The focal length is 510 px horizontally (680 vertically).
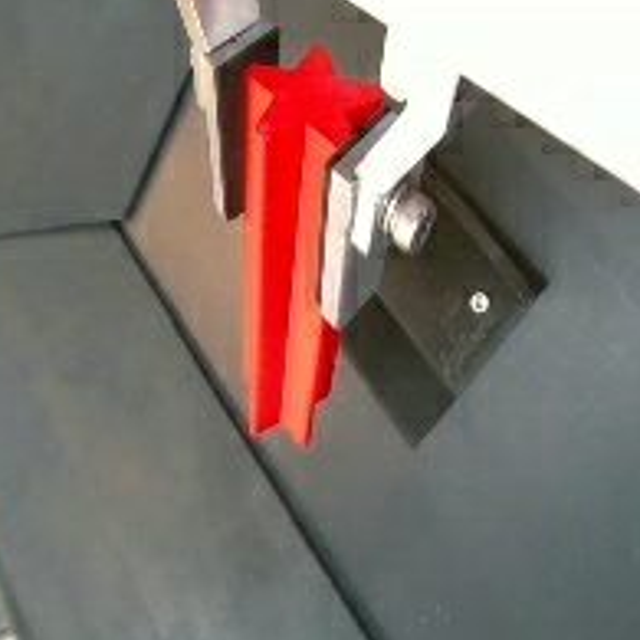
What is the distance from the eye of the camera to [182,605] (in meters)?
0.380

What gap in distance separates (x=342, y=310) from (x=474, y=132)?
9.57 inches

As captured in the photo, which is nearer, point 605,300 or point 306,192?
point 306,192

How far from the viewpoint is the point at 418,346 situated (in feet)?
1.166

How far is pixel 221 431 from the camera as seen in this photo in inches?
16.80

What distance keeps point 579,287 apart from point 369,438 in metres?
0.157

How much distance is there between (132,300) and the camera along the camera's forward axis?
458 mm

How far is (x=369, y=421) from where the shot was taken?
38.4 centimetres

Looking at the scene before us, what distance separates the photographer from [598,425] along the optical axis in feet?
1.043

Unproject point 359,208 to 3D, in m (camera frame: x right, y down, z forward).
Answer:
(0.008, -0.017, 0.106)

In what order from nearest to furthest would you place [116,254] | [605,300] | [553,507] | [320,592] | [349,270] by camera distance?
[349,270], [605,300], [553,507], [320,592], [116,254]

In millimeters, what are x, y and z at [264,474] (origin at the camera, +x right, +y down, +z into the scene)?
(-46, 96, 419)

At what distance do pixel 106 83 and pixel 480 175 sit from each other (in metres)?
0.304

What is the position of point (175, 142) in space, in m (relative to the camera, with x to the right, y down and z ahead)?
(-0.128, -0.117, 0.444)

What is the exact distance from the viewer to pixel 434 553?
37.0cm

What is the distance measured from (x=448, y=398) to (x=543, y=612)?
11.9cm

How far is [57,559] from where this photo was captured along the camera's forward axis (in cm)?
38.0

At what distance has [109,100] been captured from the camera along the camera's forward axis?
1.394 ft

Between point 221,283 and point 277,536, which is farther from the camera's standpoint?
point 221,283

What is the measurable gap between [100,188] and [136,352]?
122 millimetres

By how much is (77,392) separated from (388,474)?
0.267m

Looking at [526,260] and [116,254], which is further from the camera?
[116,254]

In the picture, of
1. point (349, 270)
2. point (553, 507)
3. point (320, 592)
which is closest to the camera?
point (349, 270)
